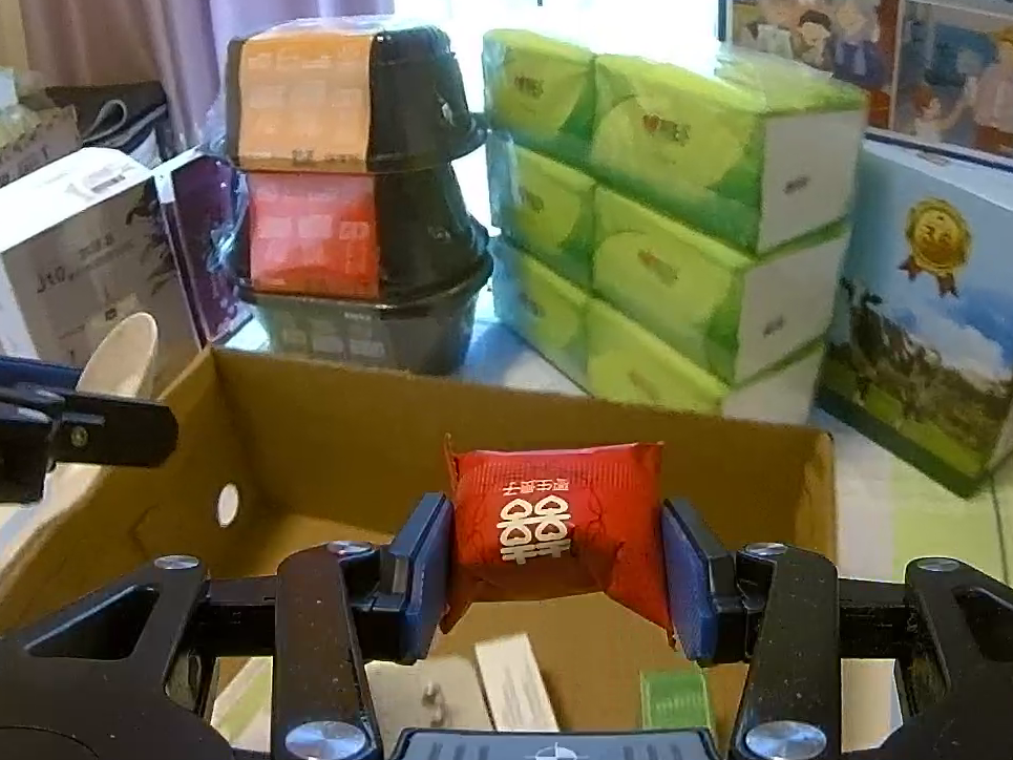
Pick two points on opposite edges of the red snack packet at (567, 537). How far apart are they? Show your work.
True size ≈ 3.0 cm
Opposite edges: (453, 536), (659, 538)
Size in pixels = sqrt((659 - 453)^2 + (538 - 536)^2) = 206 px
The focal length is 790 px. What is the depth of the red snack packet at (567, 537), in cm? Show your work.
Depth = focal length * true size / size in pixels = 790 * 3.0 / 206 = 11.5 cm
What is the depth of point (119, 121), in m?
1.328
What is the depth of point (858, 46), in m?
0.432
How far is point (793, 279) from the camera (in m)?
0.430
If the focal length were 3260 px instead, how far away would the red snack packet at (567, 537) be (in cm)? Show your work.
Depth = focal length * true size / size in pixels = 3260 * 3.0 / 206 = 47.5 cm
